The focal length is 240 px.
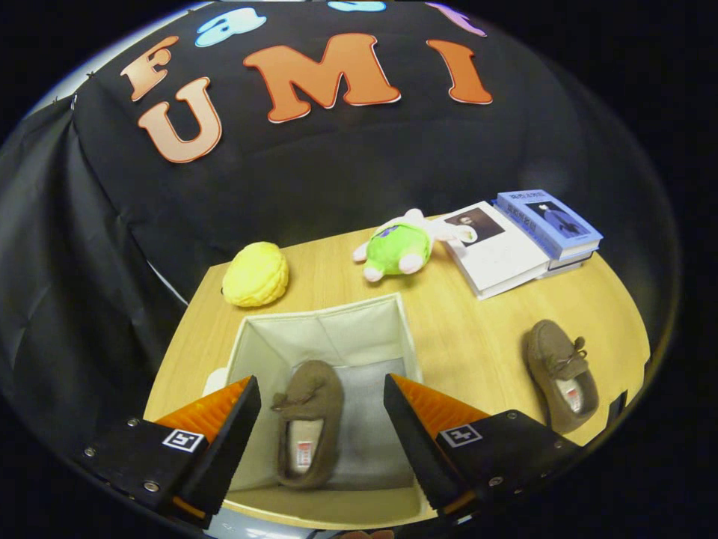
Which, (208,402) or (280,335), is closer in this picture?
(208,402)

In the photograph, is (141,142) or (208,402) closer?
(208,402)

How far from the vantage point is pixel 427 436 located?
0.246 ft

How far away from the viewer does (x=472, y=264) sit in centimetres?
44.0

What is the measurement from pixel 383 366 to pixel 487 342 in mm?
174

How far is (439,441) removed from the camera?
6.8 cm

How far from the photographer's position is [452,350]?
346mm

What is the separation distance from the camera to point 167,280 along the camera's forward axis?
783mm

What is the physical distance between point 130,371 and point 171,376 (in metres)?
0.473

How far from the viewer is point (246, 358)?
0.773 ft

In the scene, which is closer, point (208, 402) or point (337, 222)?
point (208, 402)

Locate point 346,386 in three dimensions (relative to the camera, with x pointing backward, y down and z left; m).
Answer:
(-0.324, 0.198, 0.012)

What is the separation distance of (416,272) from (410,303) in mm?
94

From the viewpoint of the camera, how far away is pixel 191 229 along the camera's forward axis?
0.671 meters

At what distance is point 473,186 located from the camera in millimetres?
669

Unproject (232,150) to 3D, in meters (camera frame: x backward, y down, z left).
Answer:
(-0.526, -0.380, 0.326)

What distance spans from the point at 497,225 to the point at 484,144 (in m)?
0.334

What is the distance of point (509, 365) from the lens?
294mm

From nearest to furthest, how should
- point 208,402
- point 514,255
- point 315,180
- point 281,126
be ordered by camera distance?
point 208,402, point 514,255, point 281,126, point 315,180

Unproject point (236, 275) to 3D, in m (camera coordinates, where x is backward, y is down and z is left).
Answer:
(-0.460, 0.012, 0.250)

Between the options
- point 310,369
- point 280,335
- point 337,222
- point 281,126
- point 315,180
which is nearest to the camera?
point 280,335

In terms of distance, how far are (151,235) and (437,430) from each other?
3.250 ft

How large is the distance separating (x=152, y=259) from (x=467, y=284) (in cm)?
104.9
